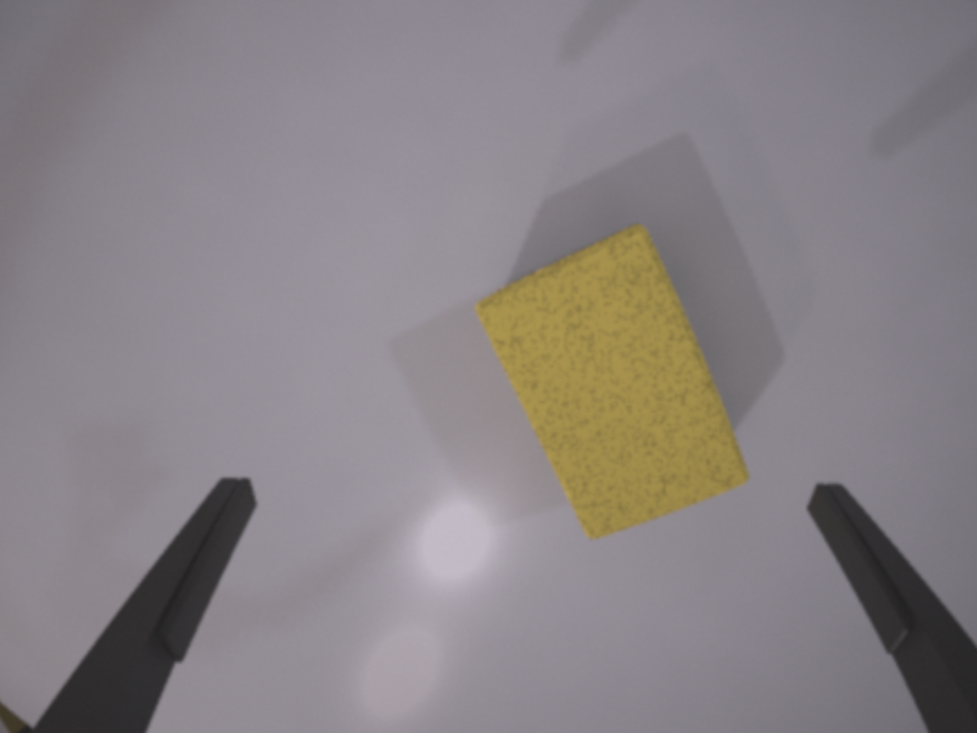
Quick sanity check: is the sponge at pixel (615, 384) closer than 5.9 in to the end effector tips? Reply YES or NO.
YES.
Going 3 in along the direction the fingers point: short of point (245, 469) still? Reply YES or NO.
YES.
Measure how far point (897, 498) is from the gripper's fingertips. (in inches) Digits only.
7.1
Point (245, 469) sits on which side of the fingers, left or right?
left
